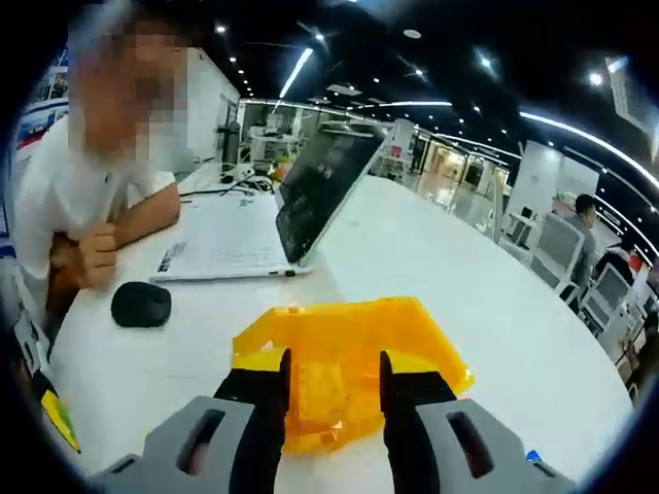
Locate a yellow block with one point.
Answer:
(321, 389)

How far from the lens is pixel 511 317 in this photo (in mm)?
312

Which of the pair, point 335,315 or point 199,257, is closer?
point 335,315

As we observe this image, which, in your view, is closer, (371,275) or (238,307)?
(238,307)

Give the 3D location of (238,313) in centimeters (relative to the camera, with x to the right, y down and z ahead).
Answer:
(-11.9, 8.0, 24.2)

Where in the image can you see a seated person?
(82,196)

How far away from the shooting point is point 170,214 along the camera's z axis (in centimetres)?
36.1

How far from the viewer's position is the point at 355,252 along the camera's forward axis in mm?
429

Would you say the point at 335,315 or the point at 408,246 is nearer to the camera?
the point at 335,315

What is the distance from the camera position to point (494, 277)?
0.45 m

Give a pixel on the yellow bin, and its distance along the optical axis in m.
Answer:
[412,334], 0.186 m

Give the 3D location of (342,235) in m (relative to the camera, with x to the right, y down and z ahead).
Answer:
(0.017, -0.030, 0.487)

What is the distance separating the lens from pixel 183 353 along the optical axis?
0.560 ft

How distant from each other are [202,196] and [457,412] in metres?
0.68

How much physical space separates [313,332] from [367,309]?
51 mm

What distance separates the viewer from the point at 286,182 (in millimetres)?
533

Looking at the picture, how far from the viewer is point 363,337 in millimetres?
187

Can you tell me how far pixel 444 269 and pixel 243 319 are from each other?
0.41m

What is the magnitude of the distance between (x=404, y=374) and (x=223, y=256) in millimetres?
315

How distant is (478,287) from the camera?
0.39m
